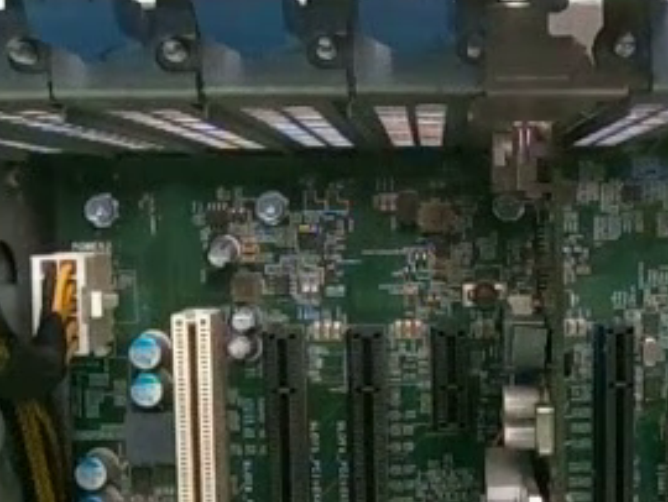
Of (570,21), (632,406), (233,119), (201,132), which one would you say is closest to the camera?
(570,21)

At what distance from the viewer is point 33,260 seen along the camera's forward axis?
22.8 cm

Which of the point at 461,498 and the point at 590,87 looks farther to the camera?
the point at 461,498

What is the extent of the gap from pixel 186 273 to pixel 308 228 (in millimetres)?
32

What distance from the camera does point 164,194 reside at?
24.8 cm

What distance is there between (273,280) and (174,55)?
11.4cm

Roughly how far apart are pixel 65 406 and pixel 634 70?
17.4cm

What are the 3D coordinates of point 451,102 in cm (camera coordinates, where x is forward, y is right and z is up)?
(14.6, 1.8, 2.2)

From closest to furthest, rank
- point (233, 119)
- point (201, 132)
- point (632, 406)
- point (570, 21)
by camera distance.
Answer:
point (570, 21) < point (233, 119) < point (201, 132) < point (632, 406)

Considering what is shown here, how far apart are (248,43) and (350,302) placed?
0.123 meters

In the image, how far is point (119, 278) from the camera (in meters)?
0.249

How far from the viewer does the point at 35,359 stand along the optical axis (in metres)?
0.193

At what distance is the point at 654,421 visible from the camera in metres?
0.236

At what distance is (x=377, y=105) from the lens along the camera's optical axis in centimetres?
14.9

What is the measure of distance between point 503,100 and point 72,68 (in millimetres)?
59

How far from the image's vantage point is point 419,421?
0.243 metres

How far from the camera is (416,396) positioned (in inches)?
9.57

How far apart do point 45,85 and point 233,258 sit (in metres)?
0.106

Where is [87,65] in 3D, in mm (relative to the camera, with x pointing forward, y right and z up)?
(138, -33, 25)

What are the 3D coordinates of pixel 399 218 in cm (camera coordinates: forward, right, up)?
(24.2, 1.7, 0.8)

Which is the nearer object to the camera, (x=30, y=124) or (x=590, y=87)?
(x=590, y=87)

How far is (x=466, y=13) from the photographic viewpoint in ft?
0.433
